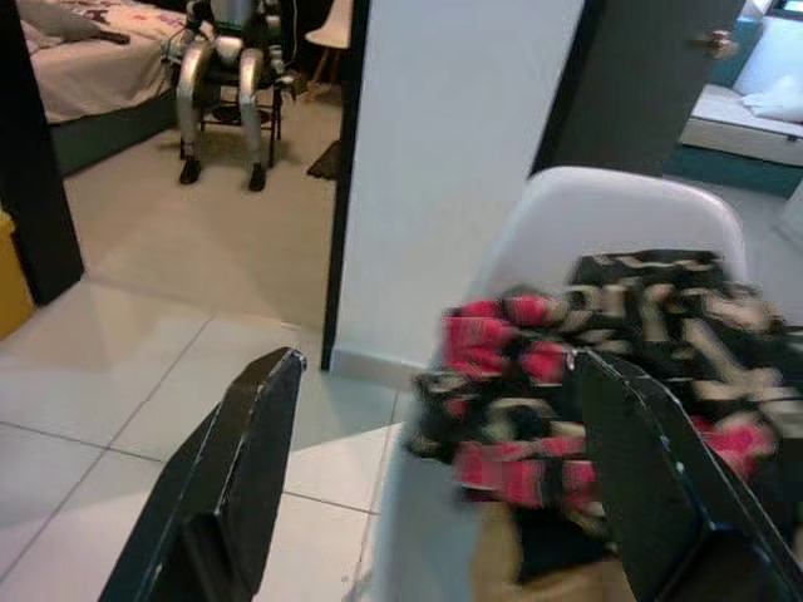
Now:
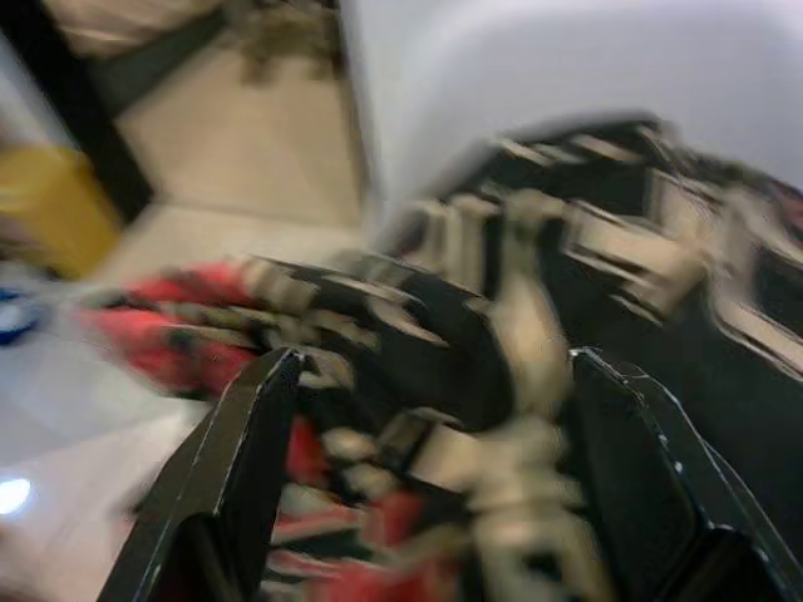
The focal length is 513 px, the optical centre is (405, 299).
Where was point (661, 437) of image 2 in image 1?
on the gripper
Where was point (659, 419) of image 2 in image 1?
on the gripper
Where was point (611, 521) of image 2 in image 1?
on the gripper
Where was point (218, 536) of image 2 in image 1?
on the gripper
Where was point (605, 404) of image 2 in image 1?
on the gripper
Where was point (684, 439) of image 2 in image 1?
on the gripper
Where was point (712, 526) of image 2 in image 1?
on the gripper
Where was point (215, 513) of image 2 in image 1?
on the gripper
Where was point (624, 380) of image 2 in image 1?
on the gripper
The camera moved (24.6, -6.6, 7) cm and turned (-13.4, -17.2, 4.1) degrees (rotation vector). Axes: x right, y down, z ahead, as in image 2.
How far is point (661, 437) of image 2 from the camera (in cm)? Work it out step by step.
Match in image 1: it moves with the camera, so can't triangulate
Depth by eye ≈ 7.7 cm
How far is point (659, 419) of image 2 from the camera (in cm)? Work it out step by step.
Match in image 1: it moves with the camera, so can't triangulate
Depth by eye ≈ 8.0 cm
